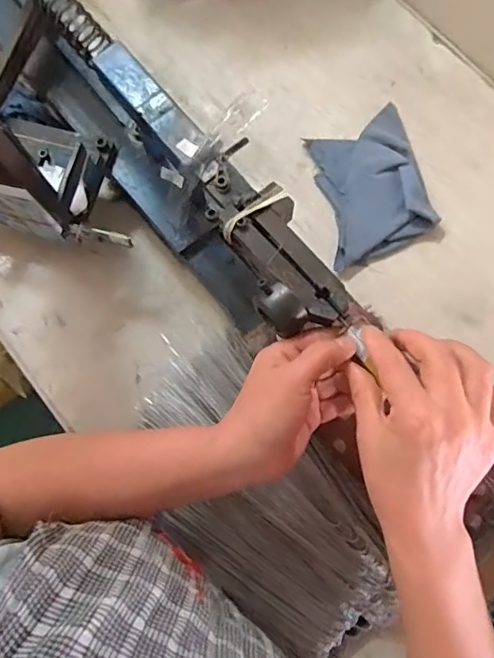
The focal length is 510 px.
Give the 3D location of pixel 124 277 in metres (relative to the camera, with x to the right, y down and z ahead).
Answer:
(-0.132, -0.056, 0.547)

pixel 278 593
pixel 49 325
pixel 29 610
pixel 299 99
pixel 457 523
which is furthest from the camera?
pixel 299 99

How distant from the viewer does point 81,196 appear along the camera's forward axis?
1.571 ft

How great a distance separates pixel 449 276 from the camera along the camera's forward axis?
0.542 m

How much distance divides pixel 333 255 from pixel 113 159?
0.805 ft

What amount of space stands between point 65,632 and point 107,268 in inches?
14.83

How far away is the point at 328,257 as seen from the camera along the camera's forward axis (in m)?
0.539

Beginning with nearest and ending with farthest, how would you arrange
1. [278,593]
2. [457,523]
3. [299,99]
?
1. [457,523]
2. [278,593]
3. [299,99]

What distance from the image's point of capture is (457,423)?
29.2 cm

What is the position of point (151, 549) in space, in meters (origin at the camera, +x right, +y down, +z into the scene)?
(-0.061, 0.140, 0.327)

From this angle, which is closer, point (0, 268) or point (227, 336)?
point (227, 336)

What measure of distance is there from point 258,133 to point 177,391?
30.4cm

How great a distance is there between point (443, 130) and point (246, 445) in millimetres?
457

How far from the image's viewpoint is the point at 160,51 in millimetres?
615

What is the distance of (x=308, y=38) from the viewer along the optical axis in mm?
603

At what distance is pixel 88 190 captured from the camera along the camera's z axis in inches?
19.54

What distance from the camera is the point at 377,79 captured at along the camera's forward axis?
59.2 cm

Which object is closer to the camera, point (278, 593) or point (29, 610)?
point (29, 610)

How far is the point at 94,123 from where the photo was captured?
539 mm

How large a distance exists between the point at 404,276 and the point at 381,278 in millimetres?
26

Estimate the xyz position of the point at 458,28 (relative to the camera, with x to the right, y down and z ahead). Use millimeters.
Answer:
(246, -350, 586)

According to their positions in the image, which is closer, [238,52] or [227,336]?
[227,336]

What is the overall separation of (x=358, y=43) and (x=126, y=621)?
62.7 cm
